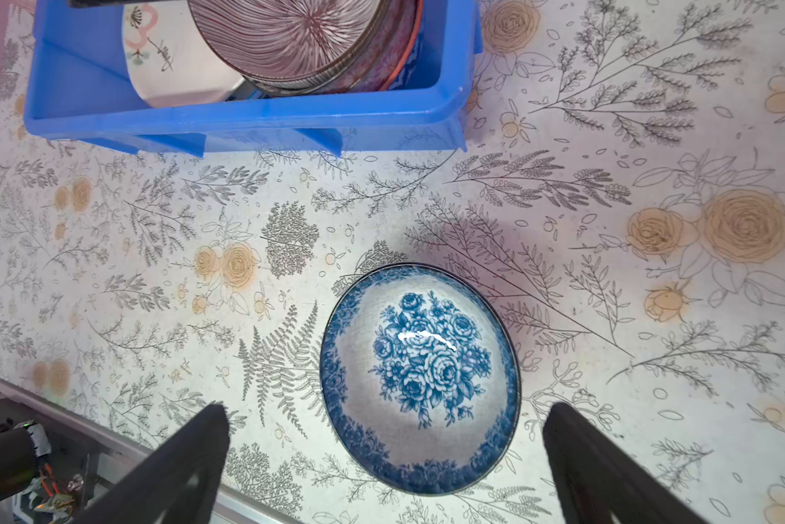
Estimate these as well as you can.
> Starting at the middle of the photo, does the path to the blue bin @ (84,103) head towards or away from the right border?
away from
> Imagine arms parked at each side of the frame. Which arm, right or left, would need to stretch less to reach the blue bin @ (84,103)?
left
